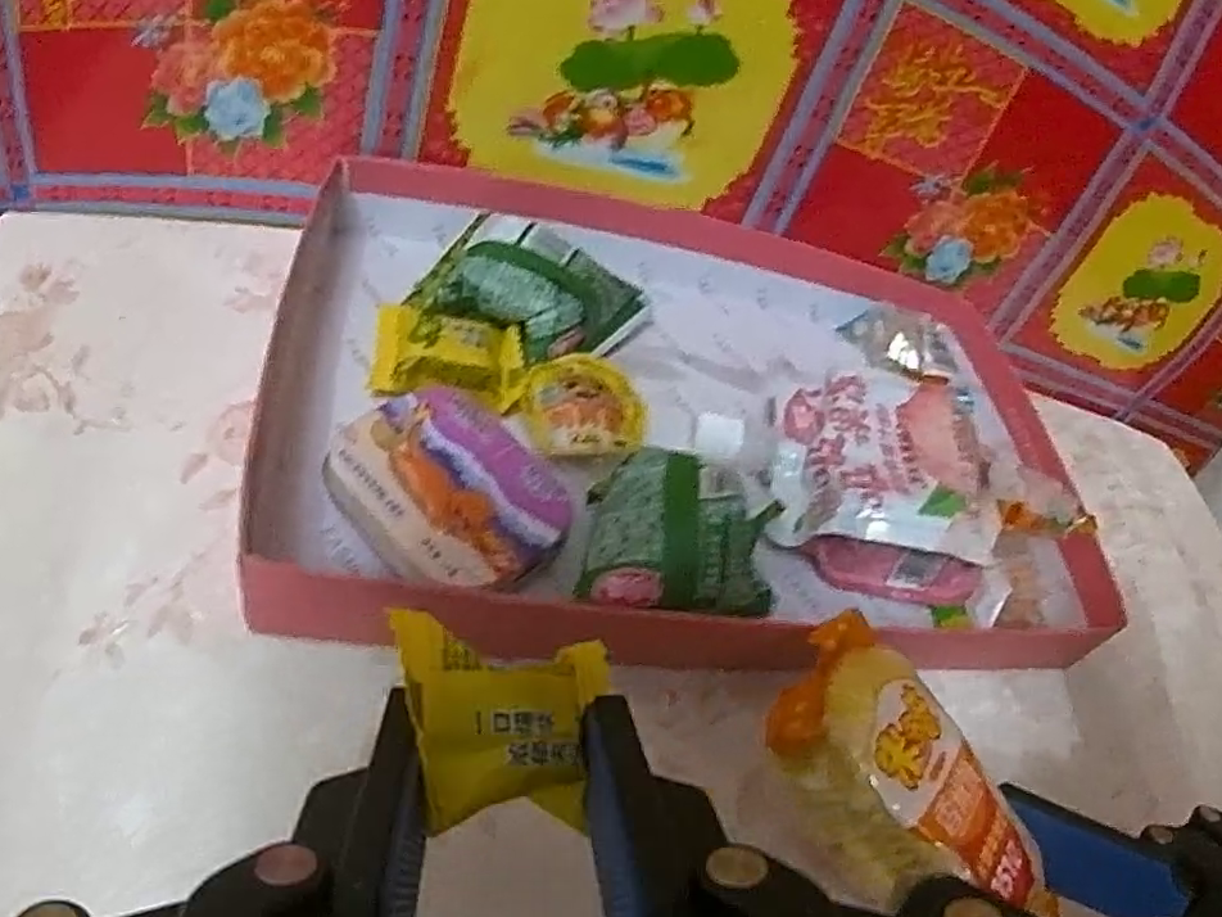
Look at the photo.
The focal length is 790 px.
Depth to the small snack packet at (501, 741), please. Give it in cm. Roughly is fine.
Close to 11 cm.

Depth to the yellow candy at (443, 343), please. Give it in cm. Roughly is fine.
Close to 22 cm.

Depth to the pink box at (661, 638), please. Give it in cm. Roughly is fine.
Close to 18 cm.

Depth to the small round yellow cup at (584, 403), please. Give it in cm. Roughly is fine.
Close to 22 cm.

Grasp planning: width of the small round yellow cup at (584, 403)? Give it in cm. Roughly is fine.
I'd estimate 4 cm.

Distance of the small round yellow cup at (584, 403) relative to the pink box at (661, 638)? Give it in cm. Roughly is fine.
~7 cm

